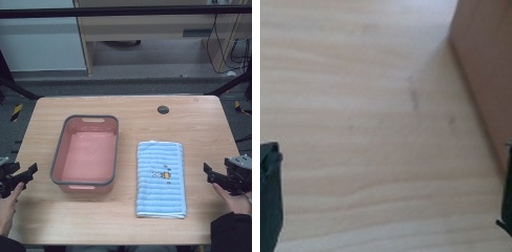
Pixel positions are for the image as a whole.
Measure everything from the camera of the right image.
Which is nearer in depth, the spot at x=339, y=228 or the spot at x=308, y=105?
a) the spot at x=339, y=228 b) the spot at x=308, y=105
a)
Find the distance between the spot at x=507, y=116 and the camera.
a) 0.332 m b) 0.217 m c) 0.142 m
b)
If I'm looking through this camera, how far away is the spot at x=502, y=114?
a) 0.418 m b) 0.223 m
b)
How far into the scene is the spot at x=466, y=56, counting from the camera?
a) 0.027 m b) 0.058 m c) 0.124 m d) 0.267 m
d)
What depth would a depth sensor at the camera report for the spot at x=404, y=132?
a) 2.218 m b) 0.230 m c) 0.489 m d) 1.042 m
b)
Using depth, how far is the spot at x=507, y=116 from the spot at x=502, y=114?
0.006 m
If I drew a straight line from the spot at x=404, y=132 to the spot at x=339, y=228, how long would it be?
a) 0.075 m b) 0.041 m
a)
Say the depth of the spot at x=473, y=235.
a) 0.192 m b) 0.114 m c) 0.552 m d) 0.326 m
a)
